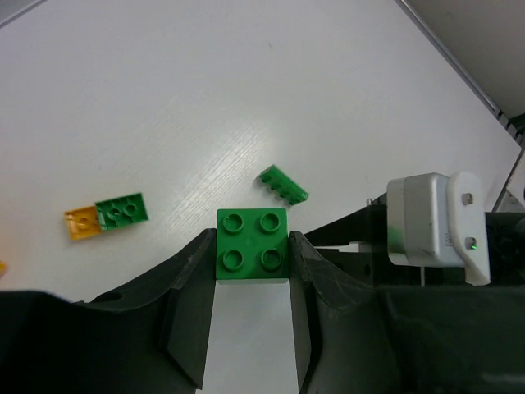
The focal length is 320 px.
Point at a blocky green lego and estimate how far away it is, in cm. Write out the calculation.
Location: (252, 235)
Opposite edges: (251, 209), (252, 278)
Span in the image = sqrt((252 - 251)^2 + (278 - 209)^2) = 69 px
Actual span: about 3.0 cm
Depth = focal length * actual span / span in the image = 320 * 3.0 / 69 = 13.9 cm
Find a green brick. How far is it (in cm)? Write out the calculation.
Location: (272, 176)
Opposite edges: (265, 170), (301, 201)
Span in the image = sqrt((301 - 265)^2 + (201 - 170)^2) = 48 px
Actual span: about 6.4 cm
Depth = focal length * actual span / span in the image = 320 * 6.4 / 48 = 42.7 cm
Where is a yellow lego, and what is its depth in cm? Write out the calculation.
Location: (83, 225)
Opposite edges: (78, 209), (86, 236)
Span in the image = sqrt((86 - 78)^2 + (236 - 209)^2) = 28 px
Actual span: about 3.1 cm
Depth = focal length * actual span / span in the image = 320 * 3.1 / 28 = 35.4 cm
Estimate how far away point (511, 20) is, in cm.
57.2
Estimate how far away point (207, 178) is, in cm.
40.9
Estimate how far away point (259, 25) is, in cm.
46.8
